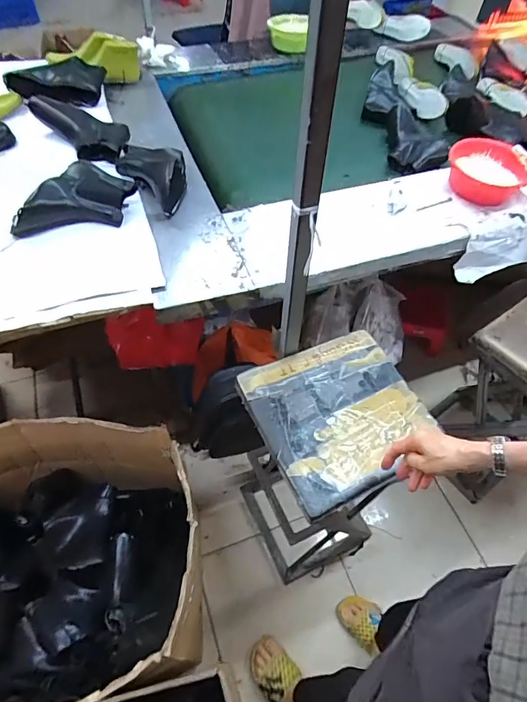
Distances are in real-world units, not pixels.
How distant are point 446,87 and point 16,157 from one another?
1.360 meters

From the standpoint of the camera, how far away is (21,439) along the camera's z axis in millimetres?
982

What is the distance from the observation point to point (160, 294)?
2.666ft

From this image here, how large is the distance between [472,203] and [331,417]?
64.5cm

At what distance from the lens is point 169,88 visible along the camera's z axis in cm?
154.8

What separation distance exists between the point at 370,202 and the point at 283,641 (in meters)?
1.166

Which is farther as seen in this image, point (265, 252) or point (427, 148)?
point (427, 148)

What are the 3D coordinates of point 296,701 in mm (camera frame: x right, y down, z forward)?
(79, 832, 1016)

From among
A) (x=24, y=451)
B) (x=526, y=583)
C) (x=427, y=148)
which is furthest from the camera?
(x=427, y=148)

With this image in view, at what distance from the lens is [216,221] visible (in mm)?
952

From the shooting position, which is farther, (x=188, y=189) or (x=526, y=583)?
(x=188, y=189)

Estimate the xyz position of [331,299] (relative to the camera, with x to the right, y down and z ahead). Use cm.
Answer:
(20.4, -15.5, 128.6)

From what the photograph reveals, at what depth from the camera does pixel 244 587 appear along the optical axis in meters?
1.226

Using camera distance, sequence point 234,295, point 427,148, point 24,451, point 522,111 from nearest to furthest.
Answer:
1. point 234,295
2. point 24,451
3. point 427,148
4. point 522,111

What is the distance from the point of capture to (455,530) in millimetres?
1304

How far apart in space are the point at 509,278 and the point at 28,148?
150.5 centimetres

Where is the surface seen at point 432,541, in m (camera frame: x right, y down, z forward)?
(0.513, 0.579, 1.296)

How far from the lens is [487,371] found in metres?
1.073

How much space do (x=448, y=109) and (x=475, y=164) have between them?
1.121ft

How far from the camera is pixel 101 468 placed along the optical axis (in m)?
1.120

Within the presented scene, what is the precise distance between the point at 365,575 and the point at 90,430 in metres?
0.898

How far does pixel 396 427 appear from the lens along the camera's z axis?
78.7 centimetres

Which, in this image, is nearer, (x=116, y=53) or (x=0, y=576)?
(x=0, y=576)
